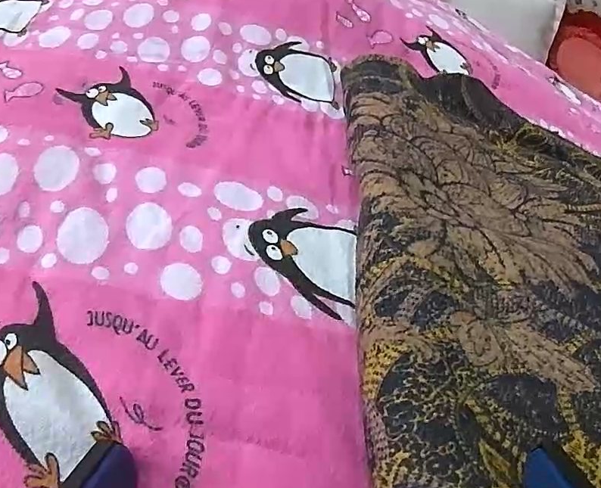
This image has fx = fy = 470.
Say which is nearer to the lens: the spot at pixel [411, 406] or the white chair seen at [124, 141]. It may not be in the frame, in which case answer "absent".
absent
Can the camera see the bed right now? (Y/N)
Y.
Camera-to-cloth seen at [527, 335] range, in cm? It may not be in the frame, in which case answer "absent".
Around 13.4 cm.
